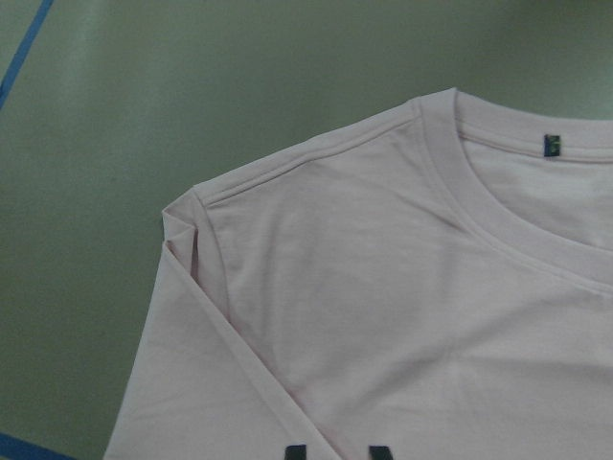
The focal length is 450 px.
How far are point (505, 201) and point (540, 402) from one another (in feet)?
0.313

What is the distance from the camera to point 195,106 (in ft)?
0.893

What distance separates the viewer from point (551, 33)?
0.819ft

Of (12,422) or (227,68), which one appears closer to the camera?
(12,422)

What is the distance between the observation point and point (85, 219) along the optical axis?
26.0cm

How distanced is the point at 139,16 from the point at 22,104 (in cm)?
9.7

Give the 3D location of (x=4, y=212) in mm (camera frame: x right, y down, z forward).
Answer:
(-184, -12, 270)

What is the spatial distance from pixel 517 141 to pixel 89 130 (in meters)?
0.251

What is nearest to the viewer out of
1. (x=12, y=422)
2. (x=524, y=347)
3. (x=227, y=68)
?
(x=524, y=347)

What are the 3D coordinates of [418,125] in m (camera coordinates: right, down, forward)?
(0.061, -0.059, 0.245)

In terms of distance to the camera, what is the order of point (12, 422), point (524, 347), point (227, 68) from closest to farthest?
point (524, 347) → point (12, 422) → point (227, 68)

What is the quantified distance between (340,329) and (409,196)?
0.077 m

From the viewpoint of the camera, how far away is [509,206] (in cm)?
22.4

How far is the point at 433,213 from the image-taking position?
22.9 centimetres

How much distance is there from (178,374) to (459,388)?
0.444 feet

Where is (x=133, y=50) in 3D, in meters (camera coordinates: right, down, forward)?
(-0.114, -0.120, 0.293)

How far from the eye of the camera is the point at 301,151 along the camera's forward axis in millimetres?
251

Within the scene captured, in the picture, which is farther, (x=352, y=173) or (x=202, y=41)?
(x=202, y=41)

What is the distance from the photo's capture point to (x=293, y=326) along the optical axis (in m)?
0.222

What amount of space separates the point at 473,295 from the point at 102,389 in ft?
0.630

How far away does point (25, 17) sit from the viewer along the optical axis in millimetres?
318

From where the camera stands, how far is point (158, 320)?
0.767 feet

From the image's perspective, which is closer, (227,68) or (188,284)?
(188,284)
